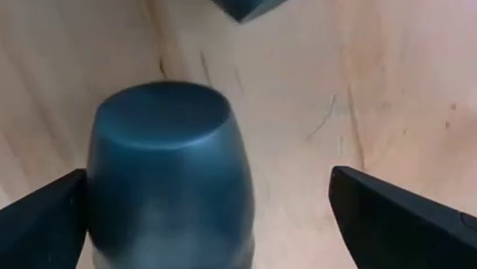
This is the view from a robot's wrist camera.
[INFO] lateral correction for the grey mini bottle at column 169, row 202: left
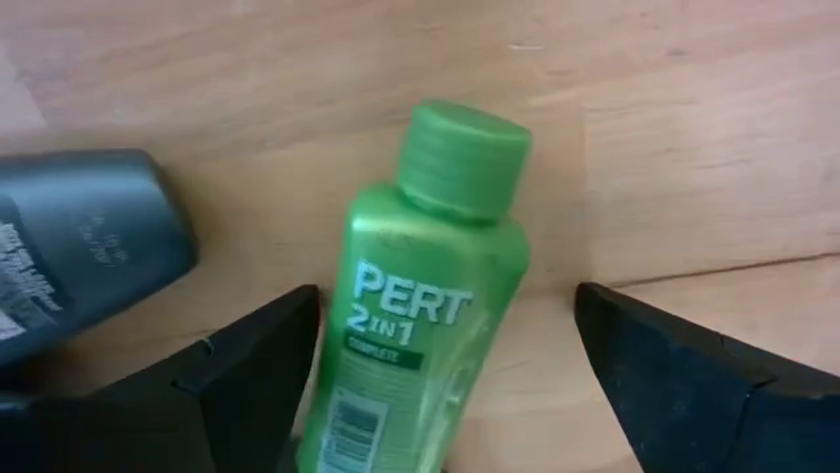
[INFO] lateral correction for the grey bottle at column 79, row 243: left
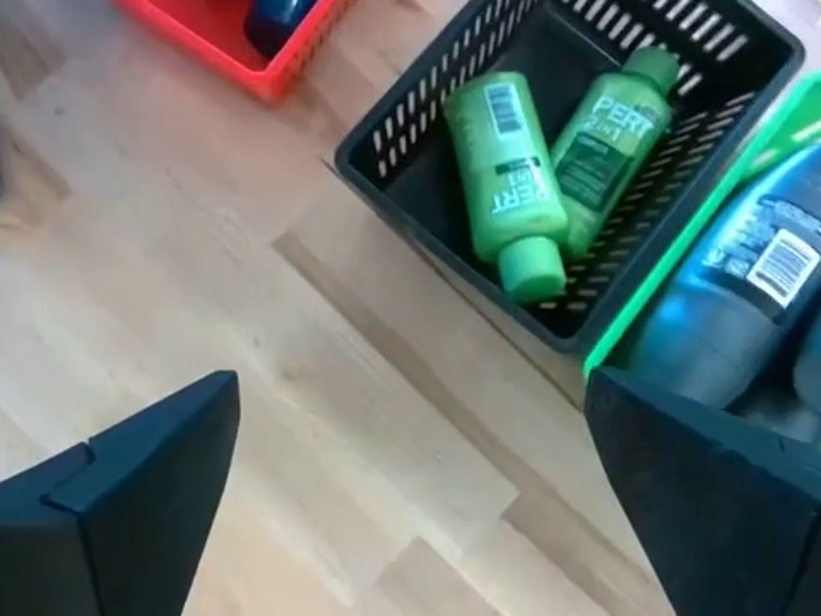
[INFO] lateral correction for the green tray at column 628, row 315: right
